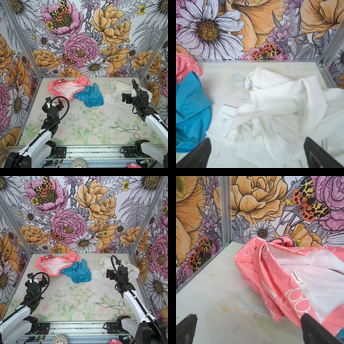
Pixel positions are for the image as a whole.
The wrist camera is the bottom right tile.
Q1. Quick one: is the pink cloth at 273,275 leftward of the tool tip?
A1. no

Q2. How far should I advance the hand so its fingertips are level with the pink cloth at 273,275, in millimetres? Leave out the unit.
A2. 98

